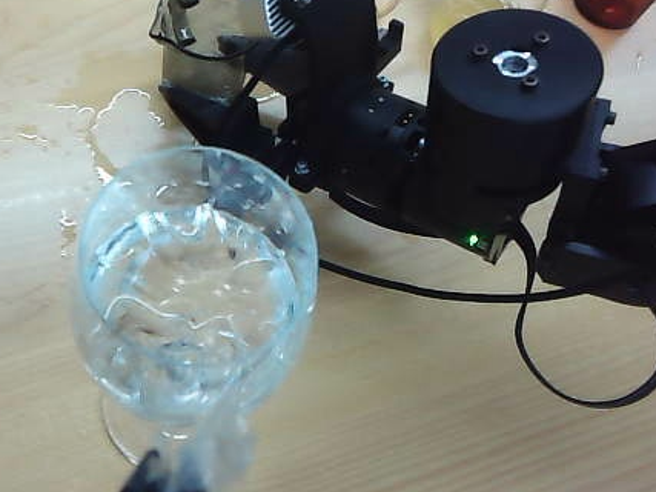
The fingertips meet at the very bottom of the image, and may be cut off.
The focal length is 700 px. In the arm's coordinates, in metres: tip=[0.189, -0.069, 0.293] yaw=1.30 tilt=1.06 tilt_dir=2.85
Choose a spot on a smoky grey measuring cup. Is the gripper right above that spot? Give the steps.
Smoky grey measuring cup: pixel (198, 45)
Going straight down, the gripper lands: below the picture
Error right in the picture ≈ -0.004 m
Error up in the picture ≈ 0.257 m
Picture right, in the arm's axes = (cos(yaw), sin(yaw)) = (cos(1.30), sin(1.30)) = (0.267, 0.964)
Picture up, in the arm's axes = (-sin(yaw), cos(yaw)) = (-0.964, 0.267)
Move = error right * picture right + error up * picture up = -0.004 * (0.267, 0.964) + 0.257 * (-0.964, 0.267) = (-0.249, 0.065) m
Target = tip + move = (0.189, -0.069) + (-0.249, 0.065) = (-0.060, -0.004) m
Length of the move = sqrt((-0.249)^2 + 0.065^2) = 0.257 m
Lined up (within 0.02 m)? 0.257 >= 0.02, so no
